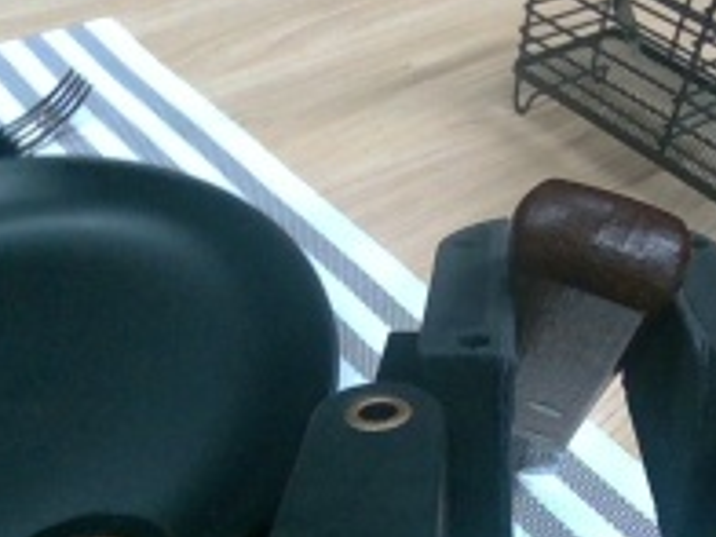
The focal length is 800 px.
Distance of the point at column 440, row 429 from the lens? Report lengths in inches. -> 2.7 inches.
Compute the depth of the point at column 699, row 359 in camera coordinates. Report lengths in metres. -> 0.074 metres.
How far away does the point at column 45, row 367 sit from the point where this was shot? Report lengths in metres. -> 0.285 metres.
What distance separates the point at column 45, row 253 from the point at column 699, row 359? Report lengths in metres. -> 0.287 metres.
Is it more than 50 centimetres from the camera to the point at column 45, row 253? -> No.
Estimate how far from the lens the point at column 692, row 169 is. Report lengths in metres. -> 0.382 metres.
